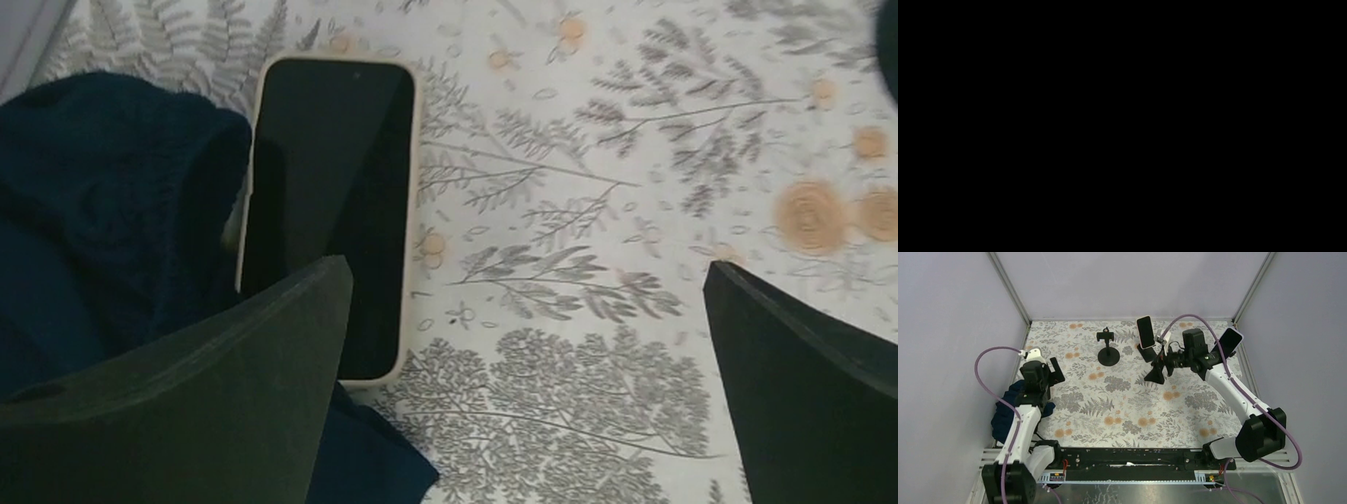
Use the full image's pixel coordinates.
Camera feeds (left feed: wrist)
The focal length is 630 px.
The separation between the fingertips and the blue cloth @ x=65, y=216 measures 7.4 in.
